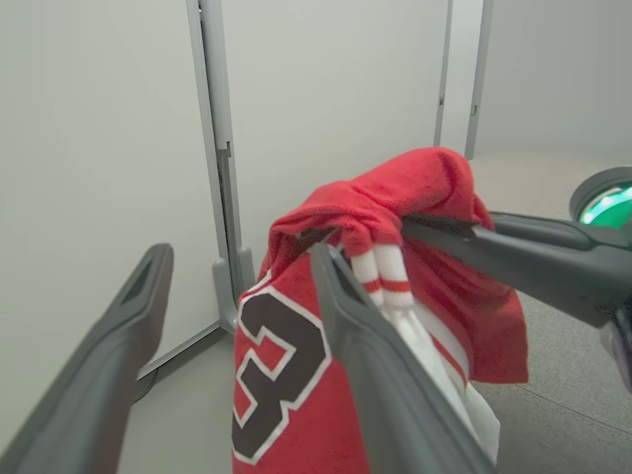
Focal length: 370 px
How far apart are the jersey at pixel <290, 389> and the spot at pixel <509, 445> in real space, point to point? Say it as you would aloud. Three hundred fifty millimetres
what is distance of the spot at pixel <336, 439> to the camera
Say it as you would aloud. One hundred twenty-seven millimetres
I wonder if the spot at pixel <169, 119> is further away from the camera than the spot at pixel <604, 315>. Yes
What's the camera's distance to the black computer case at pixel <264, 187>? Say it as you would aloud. No black computer case in this image
